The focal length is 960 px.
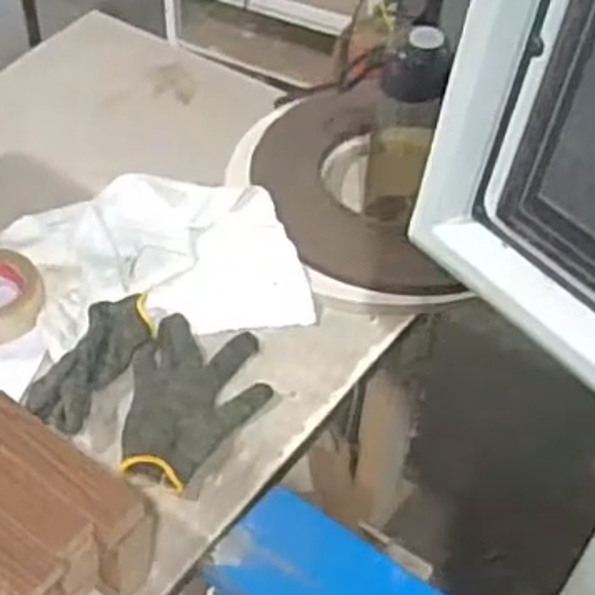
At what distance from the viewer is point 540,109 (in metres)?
0.59

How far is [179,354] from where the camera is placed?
98.2 cm

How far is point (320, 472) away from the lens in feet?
4.89

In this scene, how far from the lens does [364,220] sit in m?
1.14

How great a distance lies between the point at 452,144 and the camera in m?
0.63

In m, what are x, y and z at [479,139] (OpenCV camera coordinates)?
(0.113, -0.098, 0.629)

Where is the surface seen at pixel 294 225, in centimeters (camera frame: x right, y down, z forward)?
(-0.5, -8.0, 110.8)

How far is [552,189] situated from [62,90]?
87.4cm

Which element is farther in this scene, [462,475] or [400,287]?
[462,475]

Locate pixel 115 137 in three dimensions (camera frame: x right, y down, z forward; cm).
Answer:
(-24.0, -21.0, 126.5)

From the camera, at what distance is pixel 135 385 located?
0.96 meters

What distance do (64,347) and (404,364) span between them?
1.697 feet

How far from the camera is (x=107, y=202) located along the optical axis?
3.607 feet

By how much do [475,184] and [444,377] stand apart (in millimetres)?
1169

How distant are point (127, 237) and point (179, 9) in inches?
70.62

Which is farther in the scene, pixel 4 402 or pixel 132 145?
pixel 132 145

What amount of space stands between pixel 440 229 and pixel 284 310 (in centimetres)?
38.0

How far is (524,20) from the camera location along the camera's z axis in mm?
583

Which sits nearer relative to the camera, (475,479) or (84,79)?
(84,79)

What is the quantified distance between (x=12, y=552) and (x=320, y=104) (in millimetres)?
752

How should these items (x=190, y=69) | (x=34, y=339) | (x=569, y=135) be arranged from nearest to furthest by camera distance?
(x=569, y=135) < (x=34, y=339) < (x=190, y=69)

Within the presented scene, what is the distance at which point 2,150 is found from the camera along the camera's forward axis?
1.22 meters

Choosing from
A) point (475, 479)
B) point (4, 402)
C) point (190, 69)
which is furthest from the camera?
point (475, 479)
